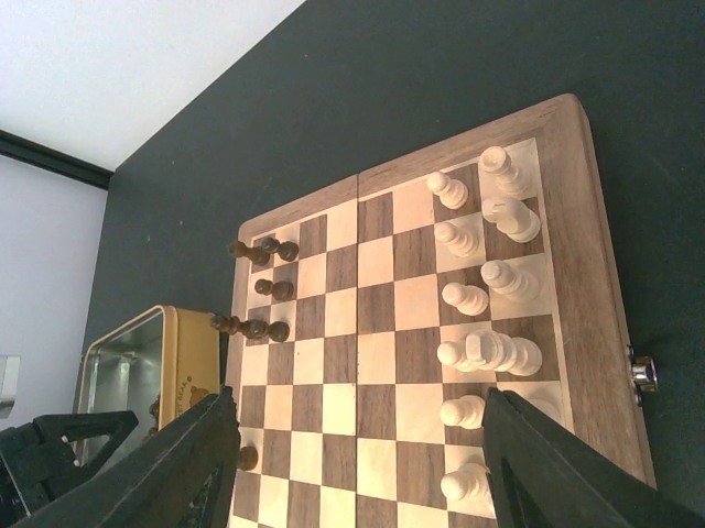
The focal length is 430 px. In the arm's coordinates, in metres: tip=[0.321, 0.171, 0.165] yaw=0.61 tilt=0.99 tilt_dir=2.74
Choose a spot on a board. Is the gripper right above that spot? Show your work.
Board: pixel (338, 402)
Where the gripper would land: (562, 414)
Offset right in the picture: about -0.126 m
Offset up in the picture: about 0.009 m
Picture right, in the arm's axes = (cos(yaw), sin(yaw)) = (cos(0.61), sin(0.61)) = (0.820, 0.573)
Picture up, in the arm's axes = (-sin(yaw), cos(yaw)) = (-0.573, 0.820)
Move = offset right * picture right + offset up * picture up = -0.126 * (0.820, 0.573) + 0.009 * (-0.573, 0.820) = (-0.108, -0.065) m
Target = tip + move = (0.321, 0.171) + (-0.108, -0.065) = (0.213, 0.106) m
Distance to move = sqrt((-0.108)^2 + (-0.065)^2) = 0.126 m
Lined up (within 0.02 m)? 0.126 >= 0.02, so no
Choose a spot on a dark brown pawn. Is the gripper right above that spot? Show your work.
Dark brown pawn: pixel (258, 255)
Where the gripper would land: (562, 414)
Offset right in the picture: about -0.203 m
Offset up in the picture: about 0.123 m
Picture right, in the arm's axes = (cos(yaw), sin(yaw)) = (cos(0.61), sin(0.61)) = (0.820, 0.573)
Picture up, in the arm's axes = (-sin(yaw), cos(yaw)) = (-0.573, 0.820)
Move = offset right * picture right + offset up * picture up = -0.203 * (0.820, 0.573) + 0.123 * (-0.573, 0.820) = (-0.237, -0.015) m
Target = tip + move = (0.321, 0.171) + (-0.237, -0.015) = (0.084, 0.156) m
Distance to move = sqrt((-0.237)^2 + (-0.015)^2) = 0.237 m
Lined up (within 0.02 m)? 0.237 >= 0.02, so no
